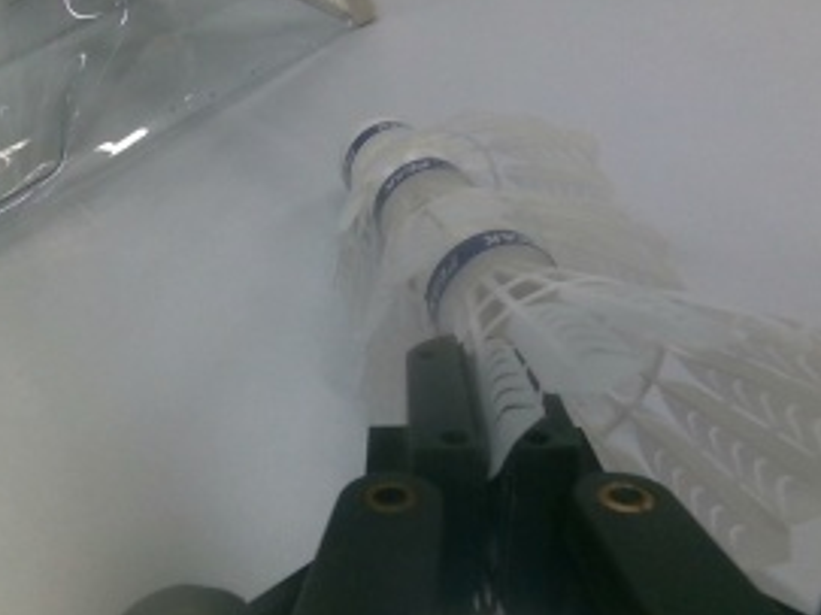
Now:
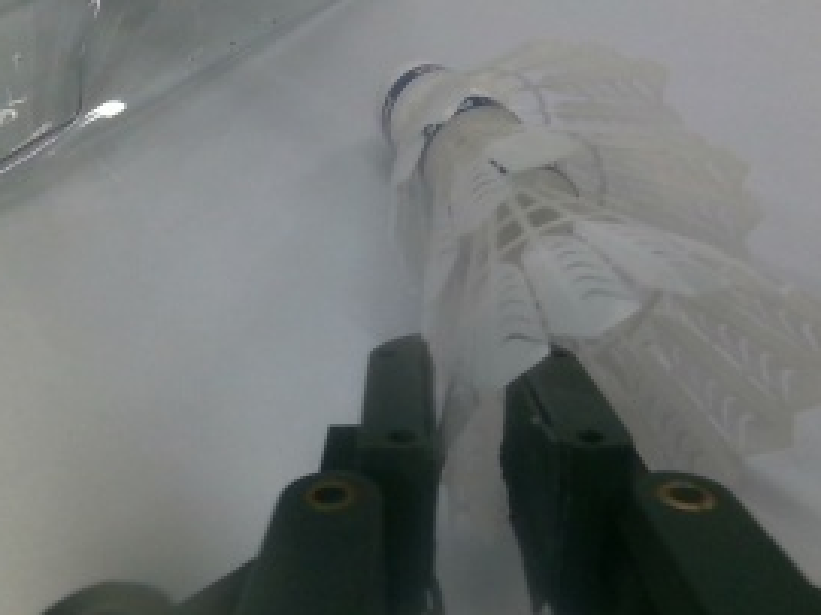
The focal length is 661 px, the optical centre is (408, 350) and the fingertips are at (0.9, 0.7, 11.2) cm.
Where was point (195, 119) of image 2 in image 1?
[173, 167]
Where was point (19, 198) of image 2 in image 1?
[5, 243]
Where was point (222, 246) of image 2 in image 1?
[193, 290]
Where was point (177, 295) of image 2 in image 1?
[149, 336]
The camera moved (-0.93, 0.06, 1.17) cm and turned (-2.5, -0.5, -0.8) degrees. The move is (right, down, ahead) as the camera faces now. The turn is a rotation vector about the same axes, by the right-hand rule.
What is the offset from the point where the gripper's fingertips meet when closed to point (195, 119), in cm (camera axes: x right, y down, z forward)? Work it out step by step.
Match in image 1: (173, 167)
Lens distortion: small
Corrected for the turn = (173, 167) rotated by (2.5, 0.5, 0.8) degrees = (179, 133)
Parallax in x = 179 − 195 = -16 px
Pixels from centre = 179 − 408 = -229 px
Depth = (focal length × move right − pixels from centre × move ahead) / parallax = (661 × (-0.93) − (-229) × 1.17) / (-16) = (-614.73 − (-267.93)) / (-16) = -346.8 / (-16) = 21.7 cm
Right of the camera = (x − centre x) × depth / focal length = (195 − 408) × 21.7 / 661 = -7.0 cm
Down from the camera = (y − centre y) × depth / focal length = (119 − 350) × 21.7 / 661 = -7.6 cm
From the fingertips = (right, down, depth) − fingertips = (-7.0, -7.6, 21.7) − (0.9, 0.7, 11.2) = (-7.9, -8.3, 10.5) cm
Is that point where the fingertips would close? no
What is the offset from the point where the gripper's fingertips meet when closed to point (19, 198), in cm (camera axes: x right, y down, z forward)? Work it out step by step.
Match in image 1: (5, 243)
Lens distortion: small
Corrected for the turn = (5, 243) rotated by (2.5, 0.5, 0.8) degrees = (11, 208)
Parallax in y = 208 − 198 = 10 px
Pixels from centre = 208 − 350 = -142 px
Depth = (focal length × move down − pixels from centre × move ahead) / parallax = (661 × 0.06 − (-142) × 1.17) / 10 = (39.66 − (-166.14)) / 10 = 205.8 / 10 = 20.6 cm
Right of the camera = (x − centre x) × depth / focal length = (19 − 408) × 20.6 / 661 = -12.1 cm
Down from the camera = (y − centre y) × depth / focal length = (198 − 350) × 20.6 / 661 = -4.7 cm
From the fingertips = (right, down, depth) − fingertips = (-12.1, -4.7, 20.6) − (0.9, 0.7, 11.2) = (-13.0, -5.4, 9.4) cm
Is that point where the fingertips would close? no
